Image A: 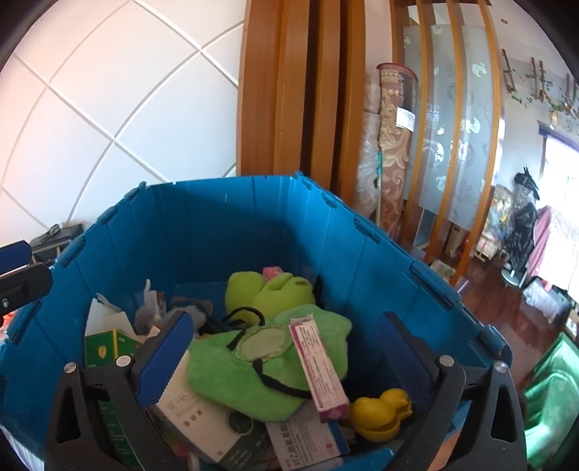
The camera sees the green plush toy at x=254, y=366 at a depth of 196 mm.
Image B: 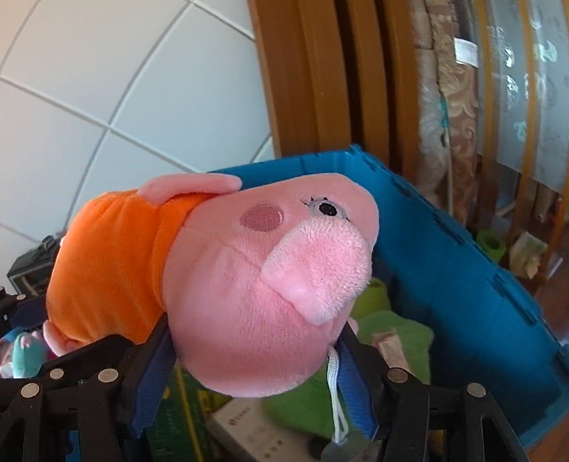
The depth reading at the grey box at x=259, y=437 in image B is 209 mm.
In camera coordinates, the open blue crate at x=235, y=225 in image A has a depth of 556 mm.
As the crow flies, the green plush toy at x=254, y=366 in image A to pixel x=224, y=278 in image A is 432 mm.
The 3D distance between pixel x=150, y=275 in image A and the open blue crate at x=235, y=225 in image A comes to 245 mm.
